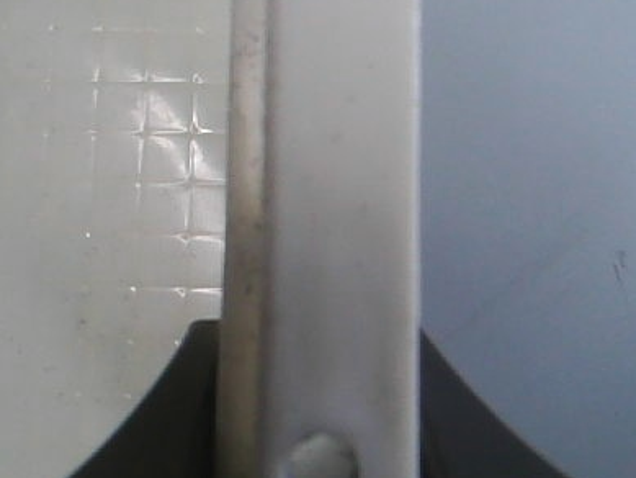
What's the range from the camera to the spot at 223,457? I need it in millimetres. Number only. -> 78
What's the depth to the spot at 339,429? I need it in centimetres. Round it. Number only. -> 7
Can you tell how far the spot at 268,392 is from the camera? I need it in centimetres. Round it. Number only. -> 8
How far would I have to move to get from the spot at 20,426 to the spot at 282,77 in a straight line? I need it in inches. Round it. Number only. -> 10
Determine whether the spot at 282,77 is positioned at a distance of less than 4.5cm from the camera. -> No
